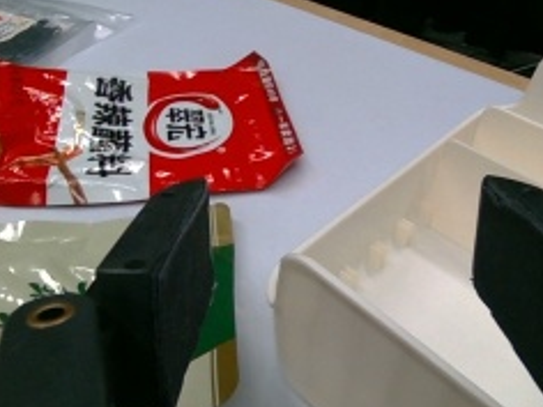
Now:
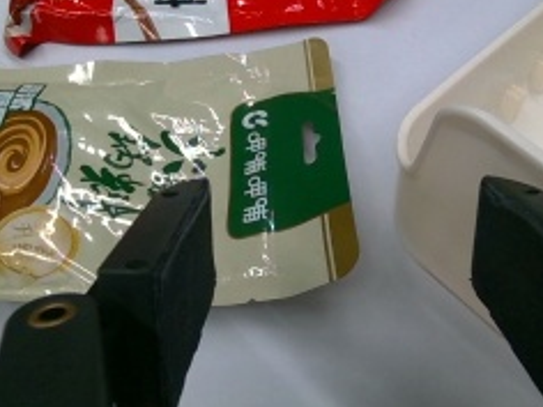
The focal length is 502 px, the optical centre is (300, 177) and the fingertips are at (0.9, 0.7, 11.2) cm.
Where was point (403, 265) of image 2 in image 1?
[284, 397]
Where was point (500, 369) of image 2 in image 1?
out of view
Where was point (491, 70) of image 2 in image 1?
[355, 228]
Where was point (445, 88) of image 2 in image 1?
[311, 242]
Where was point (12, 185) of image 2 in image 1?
out of view
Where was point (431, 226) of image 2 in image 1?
[296, 353]
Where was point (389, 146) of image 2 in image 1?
[265, 288]
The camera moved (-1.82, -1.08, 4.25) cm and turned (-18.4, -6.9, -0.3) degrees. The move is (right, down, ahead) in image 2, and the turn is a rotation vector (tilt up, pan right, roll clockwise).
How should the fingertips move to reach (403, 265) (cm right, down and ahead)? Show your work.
Match in image 1: (284, 397)
Lens distortion: small
Without the rotation = (284, 397) rotated by (18.4, 6.9, 0.3) degrees = (343, 224)
Parallax in x = 343 - 403 = -60 px
Pixels from centre = 343 - 300 = 43 px
Depth = (focal length · move right - pixels from centre · move ahead) / parallax = (502 · (-1.82) - 43 · 4.25) / (-60) = (-913.64 - 182.75) / (-60) = -1096.39 / (-60) = 18.3 cm
Right of the camera = (x - centre x) · depth / focal length = (403 - 300) · 18.3 / 502 = 3.8 cm
Down from the camera = (y - centre y) · depth / focal length = (265 - 177) · 18.3 / 502 = 3.2 cm
Offset = (right, down, depth) - fingertips = (3.8, 3.2, 18.3) - (0.9, 0.7, 11.2) = (2.9, 2.5, 7.1) cm
If I closed now, would that point be between the fingertips? no
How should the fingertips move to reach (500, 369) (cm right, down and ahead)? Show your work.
Match in image 1: out of view, so can't triangulate
Depth by eye ≈ 16.6 cm
Right of the camera = (x - centre x) · depth / focal length = (500 - 300) · 16.6 / 502 = 6.6 cm
Down from the camera = (y - centre y) · depth / focal length = (369 - 177) · 16.6 / 502 = 6.3 cm
Offset = (right, down, depth) - fingertips = (6.6, 6.3, 16.6) - (0.9, 0.7, 11.2) = (5.7, 5.6, 5.4) cm
If I closed now, would that point be between the fingertips? no
